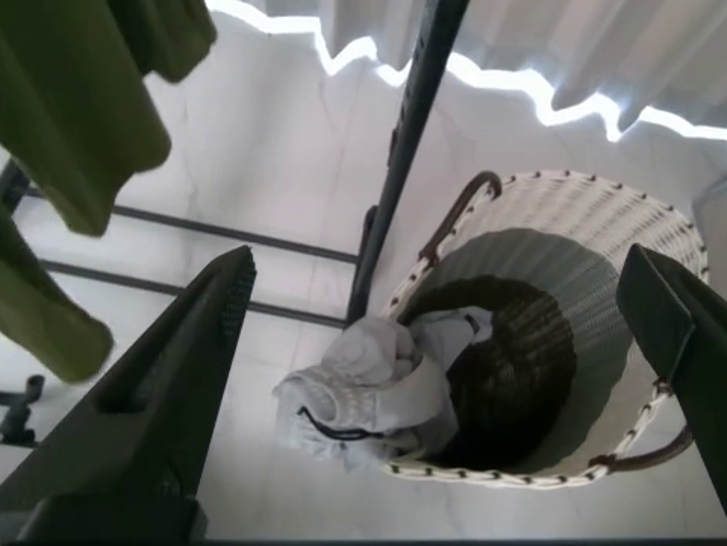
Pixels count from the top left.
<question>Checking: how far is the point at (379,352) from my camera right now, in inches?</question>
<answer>18.7 inches.</answer>
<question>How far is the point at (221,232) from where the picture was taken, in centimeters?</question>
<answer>99.8 centimeters.</answer>
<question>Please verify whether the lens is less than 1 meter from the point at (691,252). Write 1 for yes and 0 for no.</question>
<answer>1</answer>
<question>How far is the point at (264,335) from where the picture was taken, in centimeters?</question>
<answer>94.0 centimeters.</answer>
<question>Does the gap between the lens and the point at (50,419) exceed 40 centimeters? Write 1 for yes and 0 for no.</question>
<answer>1</answer>
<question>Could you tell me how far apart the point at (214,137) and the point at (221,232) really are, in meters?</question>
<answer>0.231 meters.</answer>
